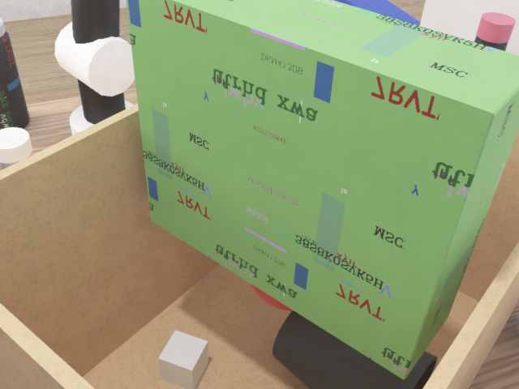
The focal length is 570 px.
The block at (183, 360) has a depth from the camera of 451mm.
Pixel (59, 129) appears at a camera distance of 755mm.
The camera sees pixel (252, 176) at a depth of 319mm.
Looking at pixel (3, 28) and pixel (232, 309), the camera sits closer to pixel (232, 309).
In the real scene, pixel (59, 129) and the block at (183, 360) are separated by 428mm, point to point.
